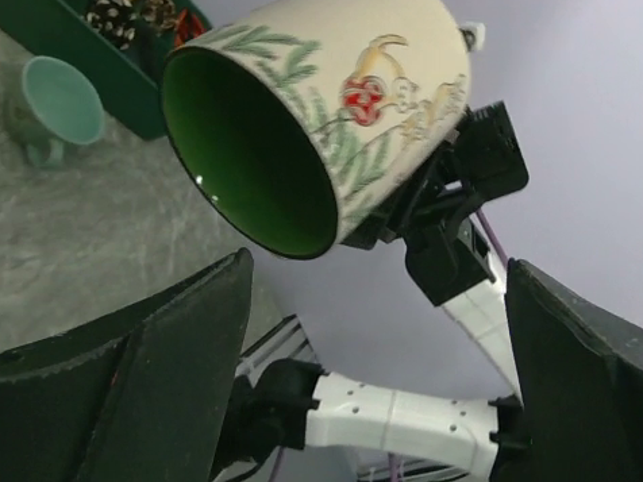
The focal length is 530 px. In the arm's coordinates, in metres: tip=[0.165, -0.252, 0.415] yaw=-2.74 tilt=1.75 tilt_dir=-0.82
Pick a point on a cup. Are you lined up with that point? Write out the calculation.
Cup: at (307, 105)
Spot straight below the gripper: left of the picture
Gap right in the picture ~ -0.039 m (measured parallel to the ground, though from here the point appears right of the landing spot)
Gap up in the picture ~ 0.058 m
Picture right, in the arm's axes = (cos(yaw), sin(yaw)) = (cos(-2.74), sin(-2.74)) = (-0.920, -0.391)
Picture up, in the arm's axes = (-sin(yaw), cos(yaw)) = (0.391, -0.920)
Move = gap right * picture right + gap up * picture up = -0.039 * (-0.920, -0.391) + 0.058 * (0.391, -0.920) = (0.059, -0.038) m
Target = tip + move = (0.165, -0.252) + (0.059, -0.038) = (0.224, -0.290) m
Length of the move = sqrt(0.059**2 + (-0.038)**2) = 0.070 m
Lined up (within 0.02 m)? 0.070 >= 0.02, so no
